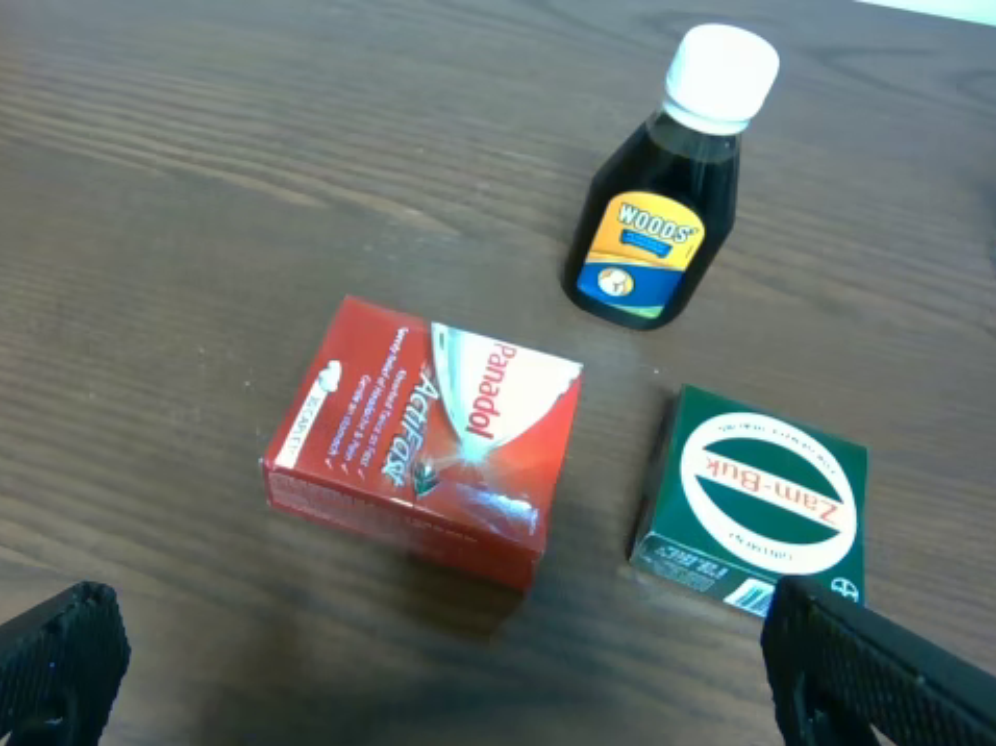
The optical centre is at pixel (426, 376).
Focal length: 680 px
Find x, y, z, in millimeters, such that the bottle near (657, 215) is at the fingertip point plus (x, y, z) along the camera axes x right, y down, z forward.
(81, -90, 142)
